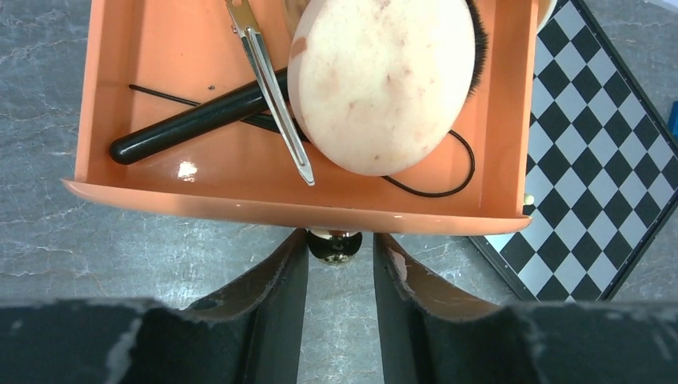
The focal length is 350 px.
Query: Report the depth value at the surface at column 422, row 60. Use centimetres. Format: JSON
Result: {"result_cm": 13.2}
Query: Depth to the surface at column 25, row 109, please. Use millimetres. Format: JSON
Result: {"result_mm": 282}
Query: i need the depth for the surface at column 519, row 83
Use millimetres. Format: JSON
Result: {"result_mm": 172}
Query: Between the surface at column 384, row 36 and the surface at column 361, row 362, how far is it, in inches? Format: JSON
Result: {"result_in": 12.7}
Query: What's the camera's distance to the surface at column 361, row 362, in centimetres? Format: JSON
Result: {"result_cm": 35.2}
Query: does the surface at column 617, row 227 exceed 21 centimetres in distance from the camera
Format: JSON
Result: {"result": true}
